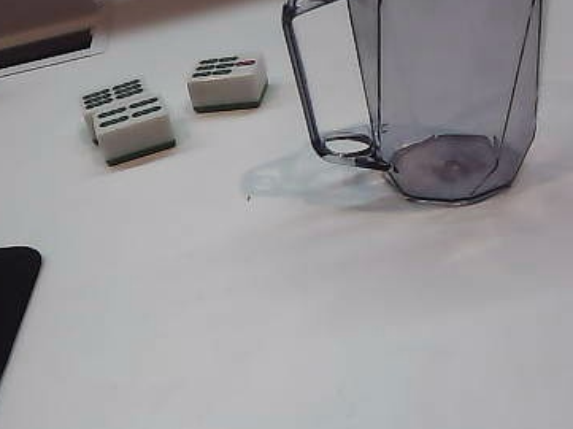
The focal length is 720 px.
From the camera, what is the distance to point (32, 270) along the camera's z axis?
1.125 feet

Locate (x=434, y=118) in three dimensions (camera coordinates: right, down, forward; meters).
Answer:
(0.061, -0.040, 0.314)

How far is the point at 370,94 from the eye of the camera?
32.2 centimetres

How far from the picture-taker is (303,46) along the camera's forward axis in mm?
517

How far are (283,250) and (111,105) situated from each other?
0.172 metres

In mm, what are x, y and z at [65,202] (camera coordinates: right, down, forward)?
(-124, -7, 398)

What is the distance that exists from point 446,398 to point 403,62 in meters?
0.133

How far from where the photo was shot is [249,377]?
26.7cm

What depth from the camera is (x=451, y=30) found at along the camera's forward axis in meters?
0.285

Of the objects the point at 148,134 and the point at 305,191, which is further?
the point at 148,134

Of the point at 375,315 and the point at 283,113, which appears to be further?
the point at 283,113

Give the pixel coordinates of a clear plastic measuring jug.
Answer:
(437, 54)

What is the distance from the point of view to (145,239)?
355mm

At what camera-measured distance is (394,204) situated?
0.345 m

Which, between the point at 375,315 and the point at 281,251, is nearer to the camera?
the point at 375,315

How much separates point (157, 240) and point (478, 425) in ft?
0.588

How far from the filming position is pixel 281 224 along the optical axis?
1.132ft

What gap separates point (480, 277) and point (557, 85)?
0.163m
